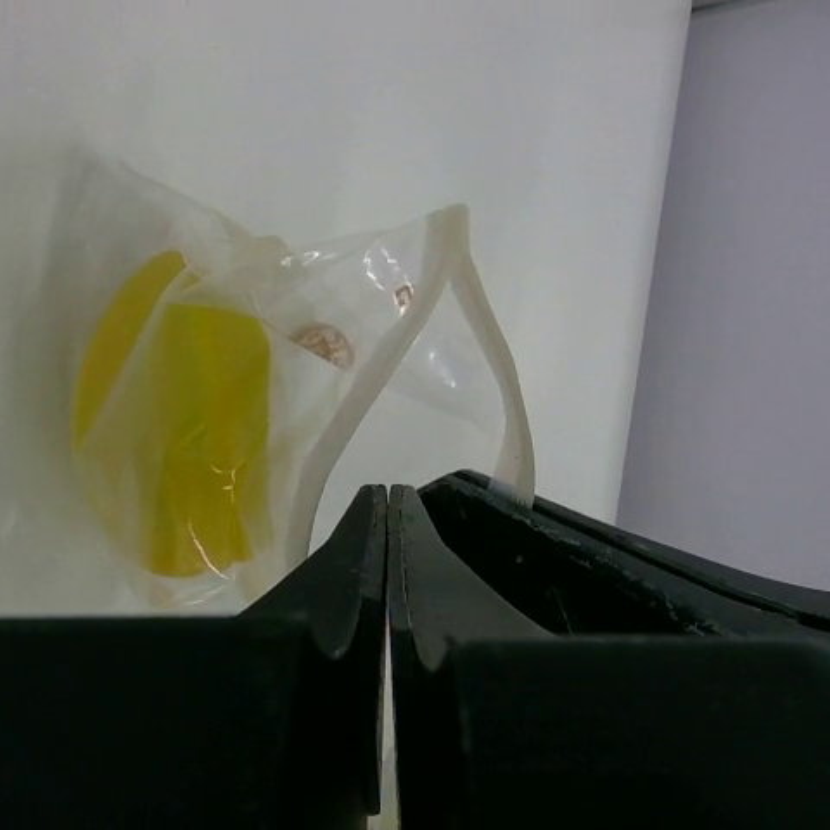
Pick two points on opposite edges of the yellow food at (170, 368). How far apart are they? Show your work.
Actual size ≈ 11.2 cm
Opposite edges: (170, 251), (170, 574)
Apparent size = 574 - 251 = 323 px
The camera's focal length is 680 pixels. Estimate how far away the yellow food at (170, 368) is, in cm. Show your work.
Distance = focal length · actual size / apparent size = 680 · 11.2 / 323 = 23.6 cm
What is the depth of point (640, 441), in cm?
69.9
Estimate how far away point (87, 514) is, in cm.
21.7
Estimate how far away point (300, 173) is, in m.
0.276
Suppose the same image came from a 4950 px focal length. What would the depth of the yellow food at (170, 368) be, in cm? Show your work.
Distance = focal length · actual size / apparent size = 4950 · 11.2 / 323 = 171.6 cm
